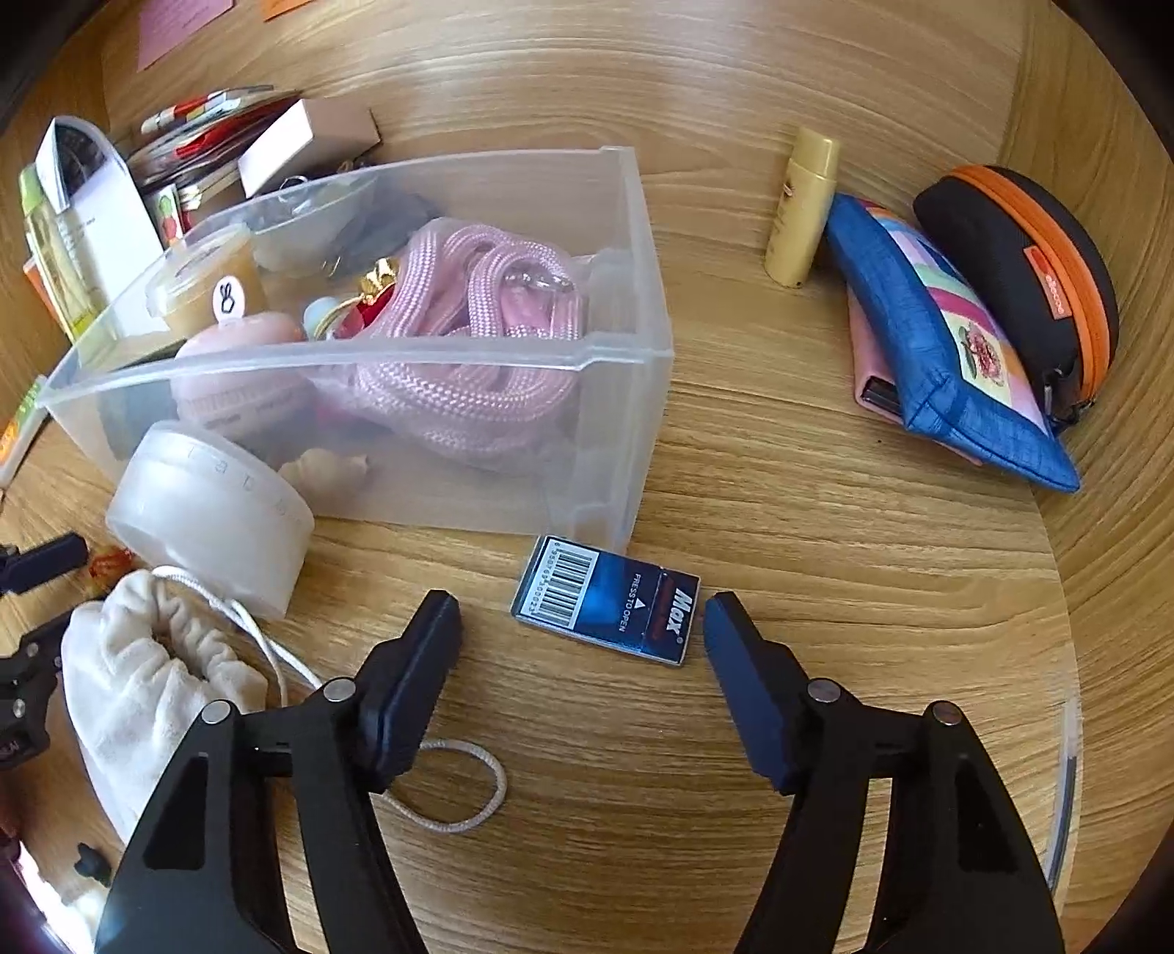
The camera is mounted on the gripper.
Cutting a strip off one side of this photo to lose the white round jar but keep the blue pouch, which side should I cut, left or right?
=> left
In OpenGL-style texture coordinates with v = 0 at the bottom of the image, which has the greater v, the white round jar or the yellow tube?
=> the yellow tube
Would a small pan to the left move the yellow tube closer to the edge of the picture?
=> yes
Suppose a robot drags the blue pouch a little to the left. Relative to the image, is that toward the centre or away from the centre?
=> toward the centre
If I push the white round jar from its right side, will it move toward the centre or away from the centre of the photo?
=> away from the centre
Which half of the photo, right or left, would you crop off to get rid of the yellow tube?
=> right
